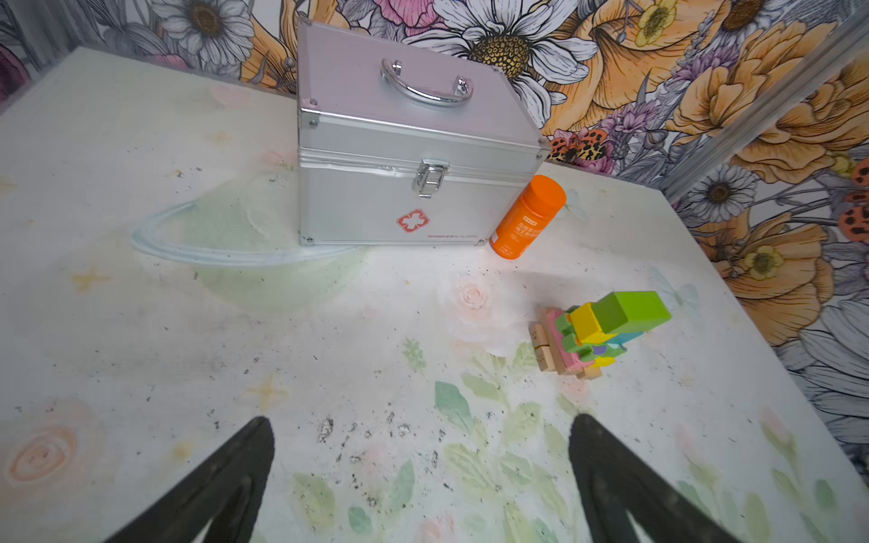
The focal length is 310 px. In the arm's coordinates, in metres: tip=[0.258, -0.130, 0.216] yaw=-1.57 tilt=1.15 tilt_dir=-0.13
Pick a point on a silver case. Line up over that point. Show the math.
Silver case: pixel (413, 202)
Going straight down, the gripper lands at: (346, 489)
Error right in the picture ~ 0.026 m
Error up in the picture ~ 0.239 m
Picture right, in the arm's axes = (cos(yaw), sin(yaw)) = (cos(-1.57), sin(-1.57)) = (0.001, -1.000)
Picture up, in the arm's axes = (-sin(yaw), cos(yaw)) = (1.000, 0.001)
Move = error right * picture right + error up * picture up = 0.026 * (0.001, -1.000) + 0.239 * (1.000, 0.001) = (0.239, -0.026) m
Goal = tip + move = (0.258, -0.130) + (0.239, -0.026) = (0.497, -0.156) m
Distance to move = sqrt(0.239**2 + (-0.026)**2) = 0.240 m
Lined up already (within 0.02 m)? 0.240 >= 0.02, so no
